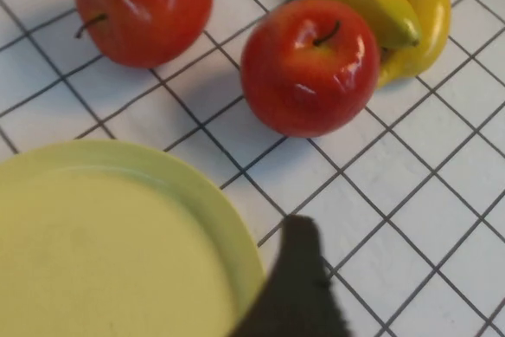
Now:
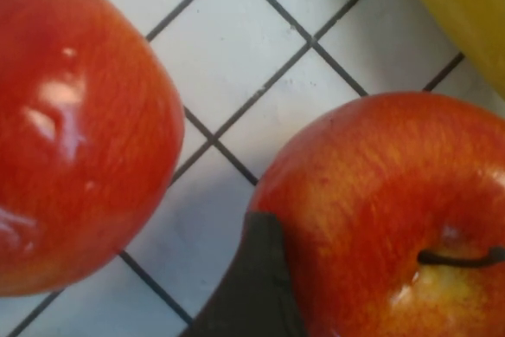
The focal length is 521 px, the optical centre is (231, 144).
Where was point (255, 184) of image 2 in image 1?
[238, 67]
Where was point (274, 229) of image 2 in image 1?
on the gripper
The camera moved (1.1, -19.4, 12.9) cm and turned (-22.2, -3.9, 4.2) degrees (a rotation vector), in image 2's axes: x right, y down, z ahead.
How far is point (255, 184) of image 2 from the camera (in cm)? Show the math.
Same point in image 1: (238, 67)
Lens distortion: small
Without the rotation = (238, 67) rotated by (22.2, 3.9, -4.2) degrees = (263, -167)
Disparity in y = -167 - 184 = -351 px
Pixels from centre = -167 - 144 = -311 px
Depth = (focal length * move down - pixels from centre * move ahead) / disparity = (521 * (-19.4) - (-311) * 12.9) / (-351) = (-10107.4 - (-4011.9)) / (-351) = -6095.5 / (-351) = 17.4 cm
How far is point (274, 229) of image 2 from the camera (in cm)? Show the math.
Same point in image 1: it moves with the camera, so can't triangulate
Depth ~ 10.3 cm
